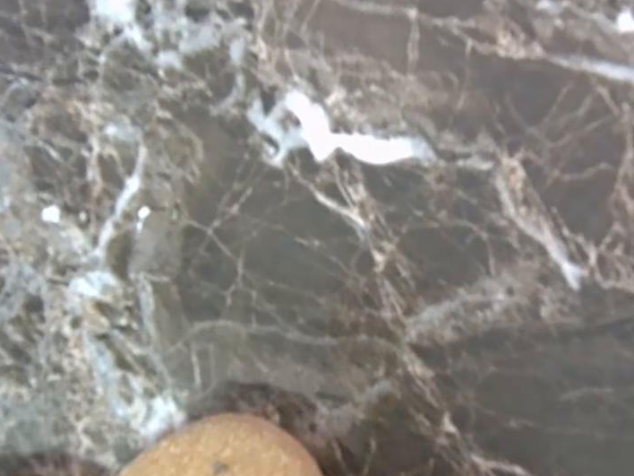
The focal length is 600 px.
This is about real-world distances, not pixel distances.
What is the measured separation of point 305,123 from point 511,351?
2.08 inches

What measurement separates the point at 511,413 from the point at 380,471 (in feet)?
0.08

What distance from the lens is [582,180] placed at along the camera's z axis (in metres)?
0.10

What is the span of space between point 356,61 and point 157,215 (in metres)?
0.04

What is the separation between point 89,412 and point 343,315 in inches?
1.85

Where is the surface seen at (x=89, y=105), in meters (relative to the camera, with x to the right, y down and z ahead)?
(-0.040, -0.022, 0.115)

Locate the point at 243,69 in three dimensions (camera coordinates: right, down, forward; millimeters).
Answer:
(-12, -28, 113)

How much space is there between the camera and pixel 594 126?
106 mm

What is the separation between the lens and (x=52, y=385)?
0.11 metres

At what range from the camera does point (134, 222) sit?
11.2cm

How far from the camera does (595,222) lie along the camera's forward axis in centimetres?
10.4

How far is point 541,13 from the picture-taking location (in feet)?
0.36

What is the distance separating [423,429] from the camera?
10.3cm

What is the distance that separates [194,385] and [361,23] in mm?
67

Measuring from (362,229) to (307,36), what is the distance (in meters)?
0.03

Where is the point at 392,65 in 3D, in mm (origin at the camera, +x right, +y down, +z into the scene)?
(14, -29, 110)

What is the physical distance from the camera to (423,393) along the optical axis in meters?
0.10

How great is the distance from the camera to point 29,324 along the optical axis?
11.2cm
